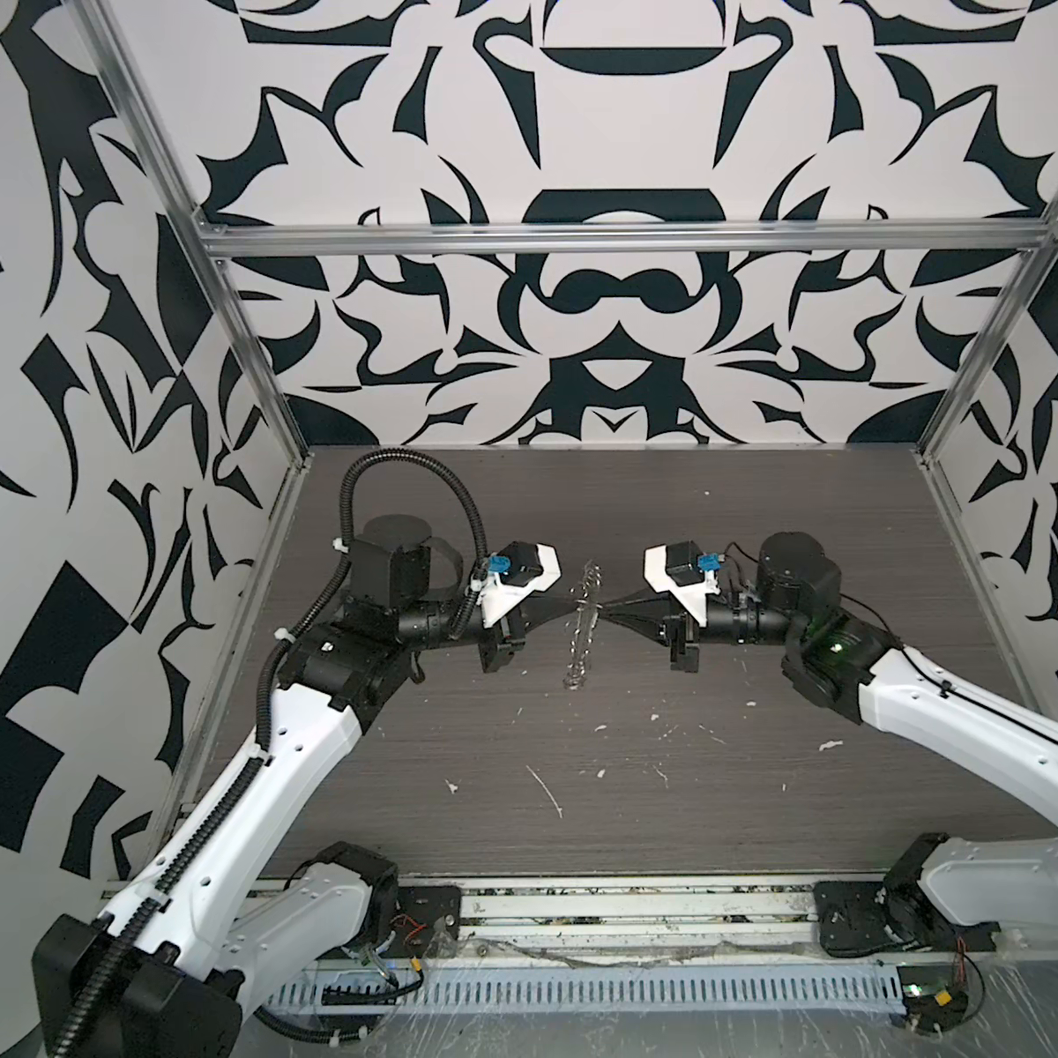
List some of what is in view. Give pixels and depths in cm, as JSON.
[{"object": "small green circuit board", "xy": [931, 1001], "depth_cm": 71.6}, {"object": "white slotted cable duct", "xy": [495, 989], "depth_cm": 71.6}]
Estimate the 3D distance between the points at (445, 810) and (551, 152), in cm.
85.8
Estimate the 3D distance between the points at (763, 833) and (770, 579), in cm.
40.5
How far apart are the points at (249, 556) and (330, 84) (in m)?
0.72
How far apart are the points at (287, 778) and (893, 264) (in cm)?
102.5
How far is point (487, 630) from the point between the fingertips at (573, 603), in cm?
10.4
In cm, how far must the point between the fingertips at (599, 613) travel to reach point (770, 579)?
17.9
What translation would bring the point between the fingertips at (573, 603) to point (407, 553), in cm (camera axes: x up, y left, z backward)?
5.9, 13.5, 13.2
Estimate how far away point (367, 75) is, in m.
0.80
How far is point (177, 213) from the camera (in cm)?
89.9
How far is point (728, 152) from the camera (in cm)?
87.3
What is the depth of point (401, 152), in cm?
87.0
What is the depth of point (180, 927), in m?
0.39
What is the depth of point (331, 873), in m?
0.63
